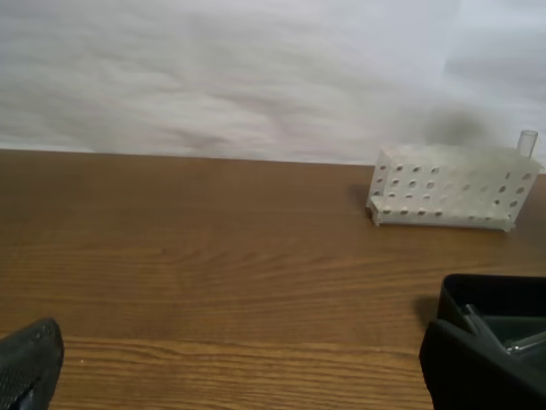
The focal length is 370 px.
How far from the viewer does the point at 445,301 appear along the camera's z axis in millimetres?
332

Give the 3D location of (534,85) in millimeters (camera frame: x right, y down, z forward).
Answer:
(400, -183, 601)

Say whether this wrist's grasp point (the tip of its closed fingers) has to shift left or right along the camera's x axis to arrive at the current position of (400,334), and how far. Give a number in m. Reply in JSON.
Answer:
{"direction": "right", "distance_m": 0.119}

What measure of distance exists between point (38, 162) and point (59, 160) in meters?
0.032

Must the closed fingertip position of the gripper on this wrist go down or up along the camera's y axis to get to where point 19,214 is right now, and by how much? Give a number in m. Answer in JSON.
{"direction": "up", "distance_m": 0.024}

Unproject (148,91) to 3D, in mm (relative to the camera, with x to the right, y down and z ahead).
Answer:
(-199, -180, 570)

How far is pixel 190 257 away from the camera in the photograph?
1.290 feet

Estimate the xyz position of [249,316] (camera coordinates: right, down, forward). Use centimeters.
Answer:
(-2.2, 10.0, 33.0)

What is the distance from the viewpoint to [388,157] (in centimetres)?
45.9

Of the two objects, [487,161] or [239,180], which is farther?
[239,180]

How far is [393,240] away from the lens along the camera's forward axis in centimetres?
45.5

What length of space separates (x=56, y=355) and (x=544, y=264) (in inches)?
19.84

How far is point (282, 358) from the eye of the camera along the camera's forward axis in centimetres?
29.5

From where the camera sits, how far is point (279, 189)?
1.794 ft

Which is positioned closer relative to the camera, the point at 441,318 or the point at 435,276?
the point at 441,318

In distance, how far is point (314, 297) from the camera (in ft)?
1.172

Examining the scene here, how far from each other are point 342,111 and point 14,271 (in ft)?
1.644

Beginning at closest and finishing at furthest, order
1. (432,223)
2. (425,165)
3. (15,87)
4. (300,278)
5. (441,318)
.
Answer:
1. (441,318)
2. (300,278)
3. (425,165)
4. (432,223)
5. (15,87)

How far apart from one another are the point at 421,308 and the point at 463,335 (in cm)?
29.2

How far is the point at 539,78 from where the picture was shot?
0.595 meters

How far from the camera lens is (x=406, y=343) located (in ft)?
1.054

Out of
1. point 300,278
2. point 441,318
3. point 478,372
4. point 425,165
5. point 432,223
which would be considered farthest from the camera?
point 432,223

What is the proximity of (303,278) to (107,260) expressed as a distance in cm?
20.7

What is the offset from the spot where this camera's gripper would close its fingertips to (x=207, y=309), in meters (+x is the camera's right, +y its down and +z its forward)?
(-0.052, 0.059, 0.235)

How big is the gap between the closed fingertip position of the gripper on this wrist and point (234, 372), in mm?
206

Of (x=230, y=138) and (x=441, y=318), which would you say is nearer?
(x=441, y=318)

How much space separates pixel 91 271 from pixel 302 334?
217mm
